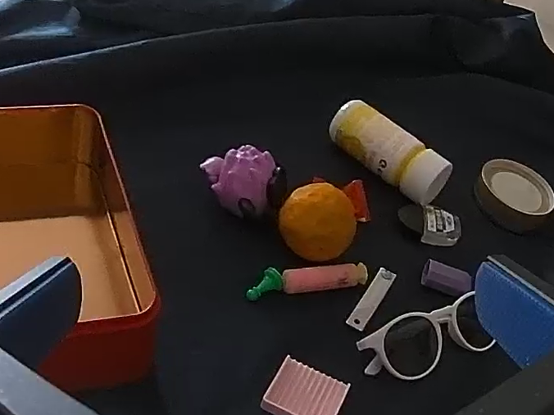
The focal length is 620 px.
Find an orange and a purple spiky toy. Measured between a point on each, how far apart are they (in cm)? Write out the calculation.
Orange: pixel (315, 221), depth ≈ 41.2 cm
Purple spiky toy: pixel (247, 181), depth ≈ 43.4 cm
Difference across the image ≈ 5.4 cm
Depth difference = 43.4 − 41.2 = 2.2 cm
Straight-line distance = √(difference across the image² + depth difference²) = √(5.4² + 2.2²) = 5.8 cm
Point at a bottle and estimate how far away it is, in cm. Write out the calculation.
Pixel: (374, 140)
Edges: (336, 114), (441, 188)
Size in pixels = √((441 − 336)² + (188 − 114)²) = 128 px
Actual size ≈ 11.3 cm
Distance = focal length × actual size / size in pixels = 620 × 11.3 / 128 = 54.7 cm
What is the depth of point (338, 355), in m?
0.37
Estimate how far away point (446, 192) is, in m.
0.53
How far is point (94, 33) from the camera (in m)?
0.61
